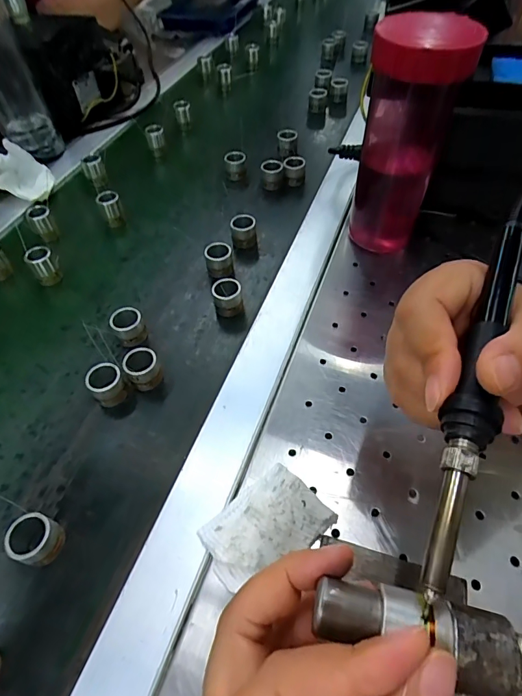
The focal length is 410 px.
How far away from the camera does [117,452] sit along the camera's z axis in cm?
28.9

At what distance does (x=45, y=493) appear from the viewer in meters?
0.271

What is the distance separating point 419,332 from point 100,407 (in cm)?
23.6

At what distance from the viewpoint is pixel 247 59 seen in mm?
764

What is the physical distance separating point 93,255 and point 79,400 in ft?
0.614

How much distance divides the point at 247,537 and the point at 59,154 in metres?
0.552

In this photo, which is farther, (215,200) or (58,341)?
(215,200)

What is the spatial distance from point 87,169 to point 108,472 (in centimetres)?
37.4

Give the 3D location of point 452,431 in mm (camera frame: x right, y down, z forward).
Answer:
(72, 31, 156)

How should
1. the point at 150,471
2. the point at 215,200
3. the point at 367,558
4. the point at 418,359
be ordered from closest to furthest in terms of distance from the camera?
the point at 418,359, the point at 367,558, the point at 150,471, the point at 215,200

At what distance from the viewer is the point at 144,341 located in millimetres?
342

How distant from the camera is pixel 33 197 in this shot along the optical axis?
47.0 centimetres

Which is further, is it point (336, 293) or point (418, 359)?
point (336, 293)

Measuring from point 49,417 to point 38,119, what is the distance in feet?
1.396

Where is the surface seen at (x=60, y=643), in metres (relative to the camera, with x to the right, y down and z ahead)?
(-0.109, 0.160, 0.225)

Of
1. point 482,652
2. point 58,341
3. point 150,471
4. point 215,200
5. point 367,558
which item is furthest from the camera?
point 215,200

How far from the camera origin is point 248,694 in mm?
122

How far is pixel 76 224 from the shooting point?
48.9 cm

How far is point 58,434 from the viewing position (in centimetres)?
29.9

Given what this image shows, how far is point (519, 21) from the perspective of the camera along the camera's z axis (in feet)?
1.371

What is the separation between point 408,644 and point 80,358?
299mm

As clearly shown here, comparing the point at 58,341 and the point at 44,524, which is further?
the point at 58,341

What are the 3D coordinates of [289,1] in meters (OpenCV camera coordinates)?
(0.082, -0.986, 1.179)
